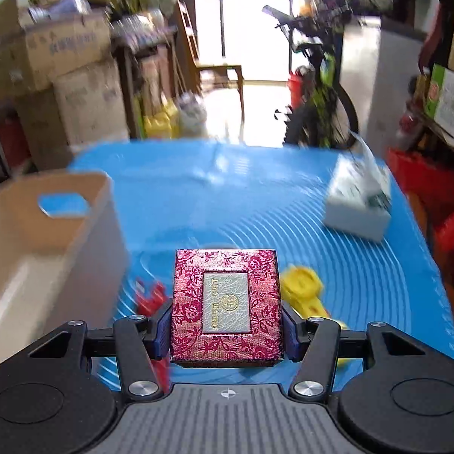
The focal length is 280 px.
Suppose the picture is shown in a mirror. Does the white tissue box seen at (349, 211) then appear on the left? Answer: yes
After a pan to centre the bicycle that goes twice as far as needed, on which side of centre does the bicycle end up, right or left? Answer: left
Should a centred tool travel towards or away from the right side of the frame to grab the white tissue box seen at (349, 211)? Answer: towards
